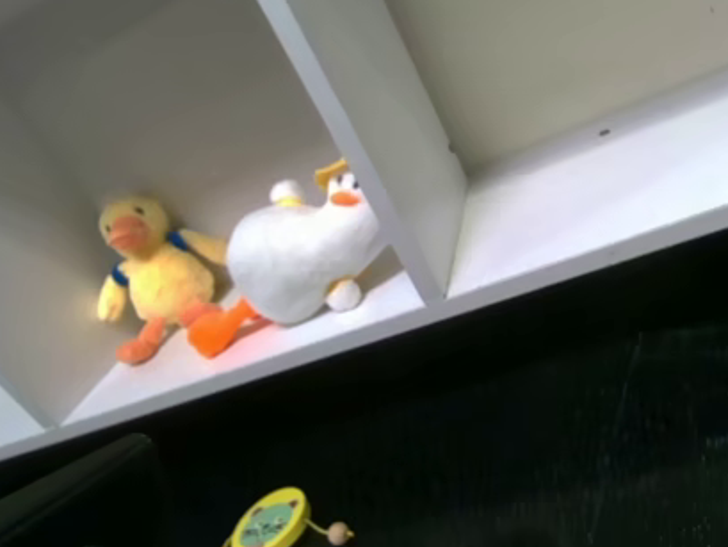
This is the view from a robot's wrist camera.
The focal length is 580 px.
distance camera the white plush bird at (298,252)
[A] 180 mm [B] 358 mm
[B] 358 mm
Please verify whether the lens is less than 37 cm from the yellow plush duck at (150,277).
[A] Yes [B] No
[B] No
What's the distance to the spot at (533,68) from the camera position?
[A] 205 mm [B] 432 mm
[B] 432 mm
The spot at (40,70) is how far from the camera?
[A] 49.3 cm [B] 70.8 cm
[A] 49.3 cm
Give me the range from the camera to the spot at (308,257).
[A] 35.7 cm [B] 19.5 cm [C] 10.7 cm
[A] 35.7 cm
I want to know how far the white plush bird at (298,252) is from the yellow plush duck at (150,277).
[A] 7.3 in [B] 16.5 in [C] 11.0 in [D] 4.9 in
[A] 7.3 in
